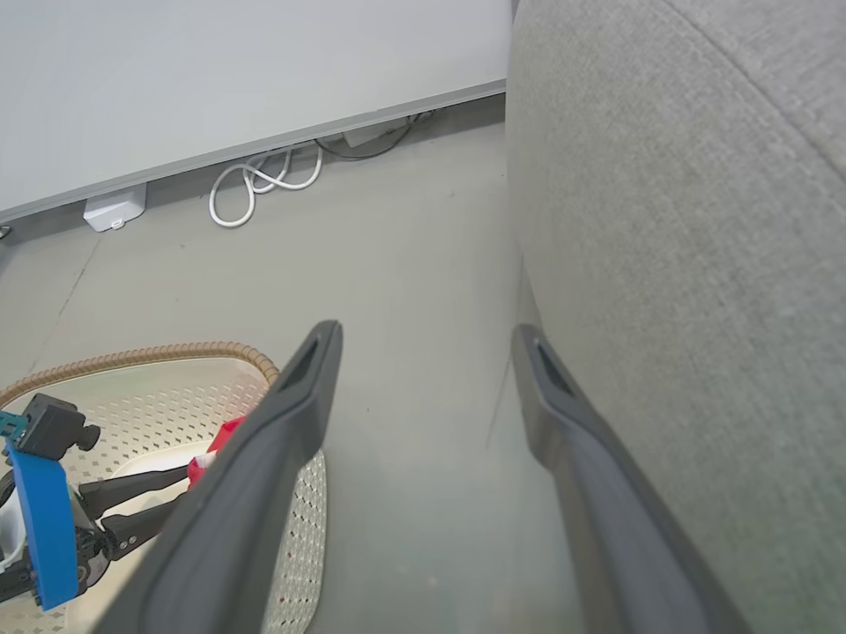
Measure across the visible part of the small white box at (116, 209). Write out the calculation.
Real size ≈ 10.3 cm
Opposite edges: (83, 219), (145, 201)
Size in the image = √((145 - 83)² + (219 - 201)²) = 65 px
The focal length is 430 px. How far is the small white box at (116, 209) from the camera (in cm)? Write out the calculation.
Depth = focal length · real size / size in the image = 430 · 10.3 / 65 = 68.1 cm
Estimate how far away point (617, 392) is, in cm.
17.2
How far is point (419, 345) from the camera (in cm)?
47.9
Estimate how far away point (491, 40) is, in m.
0.57
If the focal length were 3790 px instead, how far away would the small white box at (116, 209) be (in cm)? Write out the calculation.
Depth = focal length · real size / size in the image = 3790 · 10.3 / 65 = 600.6 cm
